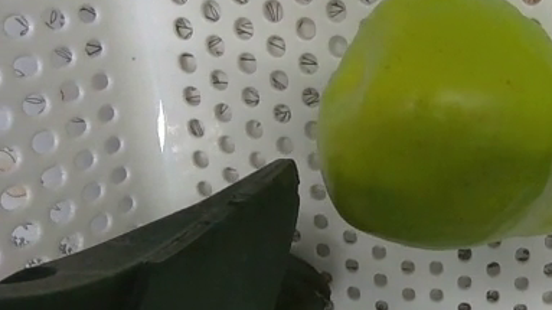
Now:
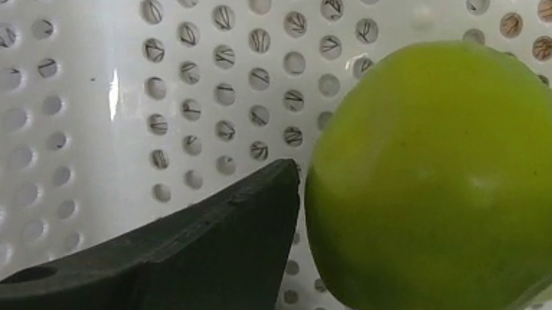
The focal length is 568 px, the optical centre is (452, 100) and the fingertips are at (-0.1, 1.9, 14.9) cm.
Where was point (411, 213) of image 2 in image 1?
[402, 132]
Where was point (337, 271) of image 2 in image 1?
[343, 195]
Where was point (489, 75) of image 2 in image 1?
[468, 8]
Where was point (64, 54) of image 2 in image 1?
[106, 35]
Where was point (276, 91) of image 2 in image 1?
[291, 56]
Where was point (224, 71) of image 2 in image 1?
[244, 42]
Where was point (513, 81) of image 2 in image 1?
[491, 12]
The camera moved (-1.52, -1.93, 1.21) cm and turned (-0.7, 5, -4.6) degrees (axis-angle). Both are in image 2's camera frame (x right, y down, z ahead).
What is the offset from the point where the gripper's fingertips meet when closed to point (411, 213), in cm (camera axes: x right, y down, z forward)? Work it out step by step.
In image 1: (402, 132)
Lens distortion: small
Corrected for the turn = (402, 132) rotated by (0.7, -5, 4.6) degrees = (349, 119)
Parallax in y = 119 - 213 = -94 px
Pixels from centre = 119 - 100 = 19 px
Depth = (focal length × move down - pixels from centre × move ahead) / parallax = (568 × (-1.93) - 19 × 1.21) / (-94) = (-1096.24 - 22.99) / (-94) = -1119.23 / (-94) = 11.9 cm
Right of the camera = (x - centre x) × depth / focal length = (411 - 452) × 11.9 / 568 = -0.9 cm
Down from the camera = (y - centre y) × depth / focal length = (213 - 100) × 11.9 / 568 = 2.4 cm
Offset = (right, down, depth) - fingertips = (-0.9, 2.4, 11.9) - (-0.1, 1.9, 14.9) = (-0.8, 0.5, -3.0) cm
Between the fingers? no
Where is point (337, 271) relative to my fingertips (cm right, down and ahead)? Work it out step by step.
In image 1: (343, 195)
Lens distortion: small
Corrected for the turn = (343, 195) rotated by (0.7, -5, 4.6) degrees = (284, 179)
Parallax in y = 179 - 271 = -92 px
Pixels from centre = 179 - 100 = 79 px
Depth = (focal length × move down - pixels from centre × move ahead) / parallax = (568 × (-1.93) - 79 × 1.21) / (-92) = (-1096.24 - 95.59) / (-92) = -1191.83 / (-92) = 13.0 cm
Right of the camera = (x - centre x) × depth / focal length = (337 - 452) × 13.0 / 568 = -2.6 cm
Down from the camera = (y - centre y) × depth / focal length = (271 - 100) × 13.0 / 568 = 3.9 cm
Offset = (right, down, depth) - fingertips = (-2.6, 3.9, 13.0) - (-0.1, 1.9, 14.9) = (-2.5, 2.0, -1.9) cm
Between the fingers? maybe
